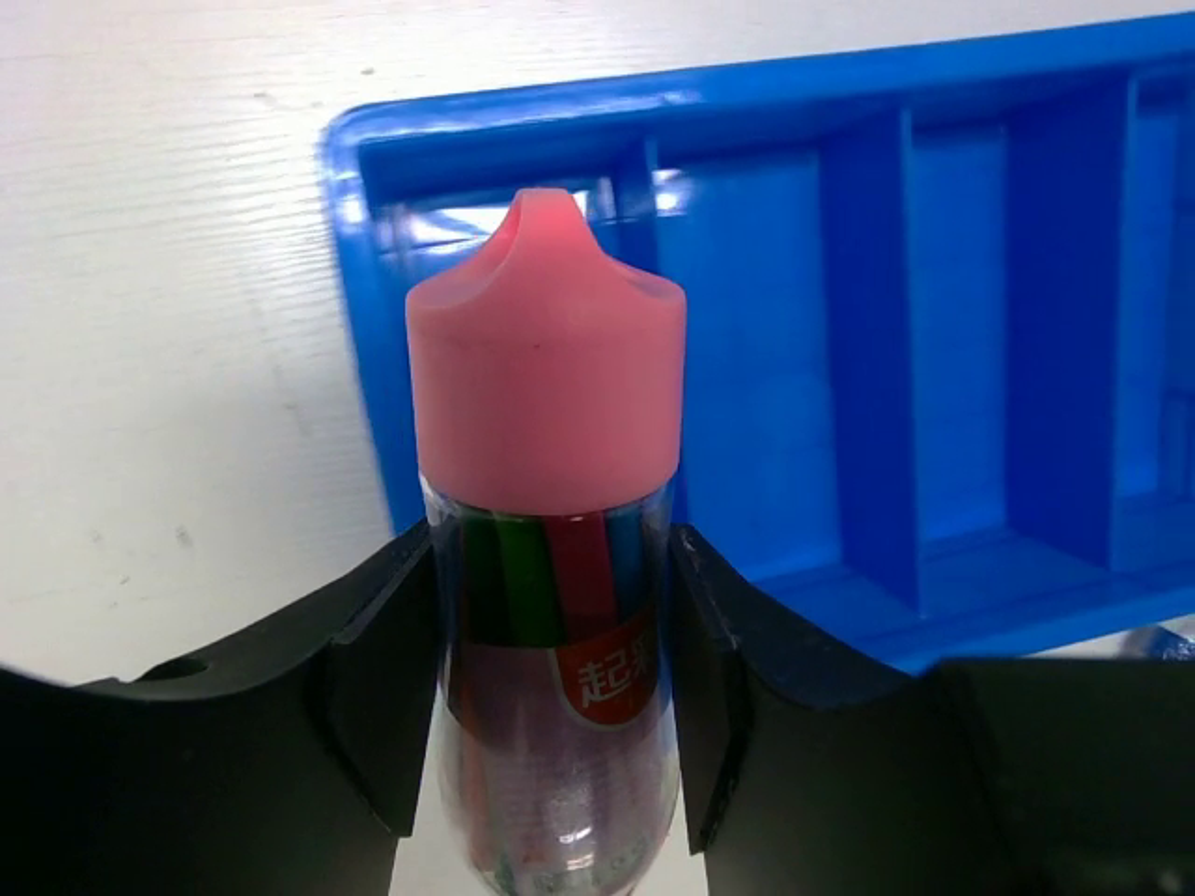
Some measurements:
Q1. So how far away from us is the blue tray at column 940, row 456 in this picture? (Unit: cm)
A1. Roughly 32.0 cm.

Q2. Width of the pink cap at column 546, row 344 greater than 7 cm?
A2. no

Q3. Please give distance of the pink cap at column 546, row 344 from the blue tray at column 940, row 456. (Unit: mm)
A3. approx 279 mm

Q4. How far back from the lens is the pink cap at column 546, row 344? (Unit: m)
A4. Around 0.093 m.

